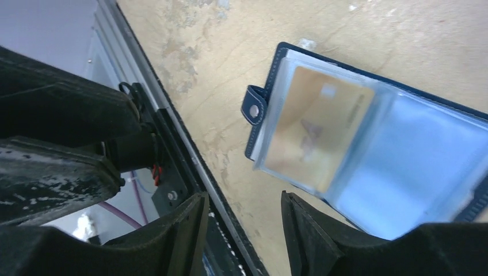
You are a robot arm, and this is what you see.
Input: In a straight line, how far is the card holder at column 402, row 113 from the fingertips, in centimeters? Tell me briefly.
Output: 10.9 cm from the fingertips.
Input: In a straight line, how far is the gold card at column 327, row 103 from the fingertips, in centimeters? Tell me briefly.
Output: 8.8 cm from the fingertips.
